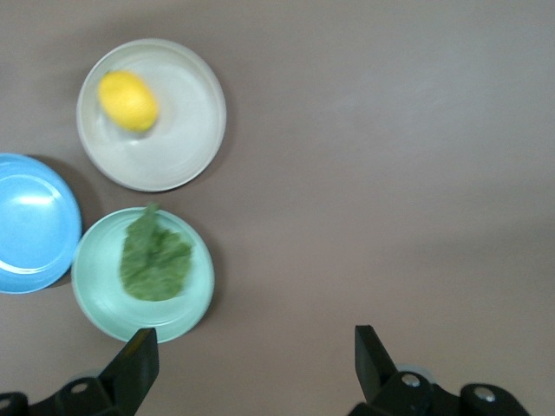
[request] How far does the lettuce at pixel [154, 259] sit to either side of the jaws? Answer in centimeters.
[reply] 15.9 cm left
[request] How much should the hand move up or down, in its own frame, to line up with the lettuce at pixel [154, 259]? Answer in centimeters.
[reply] 4.5 cm down
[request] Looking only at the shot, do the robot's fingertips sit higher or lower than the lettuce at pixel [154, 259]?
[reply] Lower
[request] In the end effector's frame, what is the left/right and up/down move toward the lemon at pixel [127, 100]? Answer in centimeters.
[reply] 17.0 cm left and 16.2 cm up
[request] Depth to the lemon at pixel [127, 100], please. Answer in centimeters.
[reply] Roughly 40.3 cm
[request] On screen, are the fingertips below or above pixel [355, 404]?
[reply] Above
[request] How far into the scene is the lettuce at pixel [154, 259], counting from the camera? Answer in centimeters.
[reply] Roughly 46.4 cm
